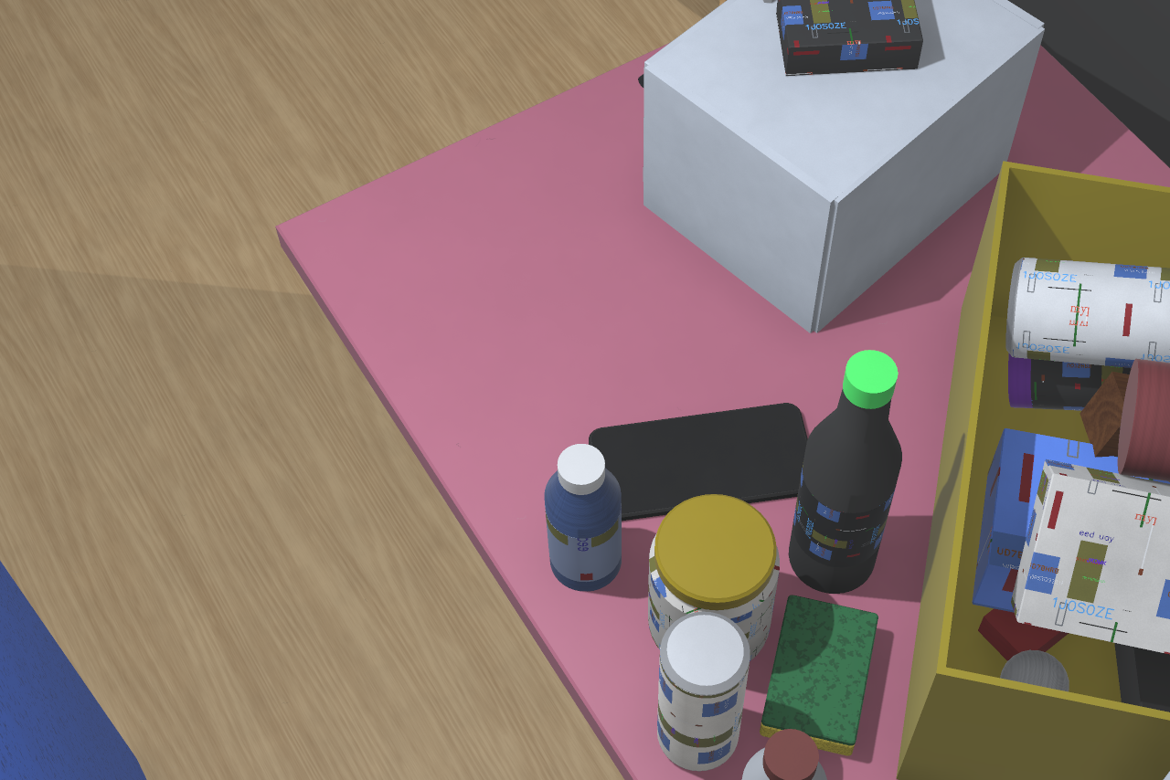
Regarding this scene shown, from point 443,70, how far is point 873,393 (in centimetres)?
160.6

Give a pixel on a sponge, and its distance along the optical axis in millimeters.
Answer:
[820, 673], 1096 millimeters

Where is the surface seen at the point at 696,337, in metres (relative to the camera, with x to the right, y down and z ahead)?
(0.084, -0.040, 1.272)

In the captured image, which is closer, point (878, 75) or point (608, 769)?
point (878, 75)

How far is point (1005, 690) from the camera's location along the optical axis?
93.7 cm

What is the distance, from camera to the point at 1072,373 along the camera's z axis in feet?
3.708

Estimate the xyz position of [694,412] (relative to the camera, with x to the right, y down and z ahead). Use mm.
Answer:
(80, 16, 1236)

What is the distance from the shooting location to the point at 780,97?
3.917 ft

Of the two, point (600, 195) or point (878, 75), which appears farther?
point (600, 195)

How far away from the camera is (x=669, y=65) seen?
1213mm

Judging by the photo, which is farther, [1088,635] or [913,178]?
[913,178]

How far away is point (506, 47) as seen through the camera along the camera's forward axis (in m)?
2.482

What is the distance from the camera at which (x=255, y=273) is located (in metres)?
2.267

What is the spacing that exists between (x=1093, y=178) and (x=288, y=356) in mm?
1292

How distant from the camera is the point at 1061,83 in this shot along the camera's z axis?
140.2 centimetres

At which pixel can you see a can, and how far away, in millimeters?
[701, 690], 978 millimeters

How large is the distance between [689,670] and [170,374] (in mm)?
1352

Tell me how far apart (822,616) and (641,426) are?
19.9 centimetres

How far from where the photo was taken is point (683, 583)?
103.9 centimetres
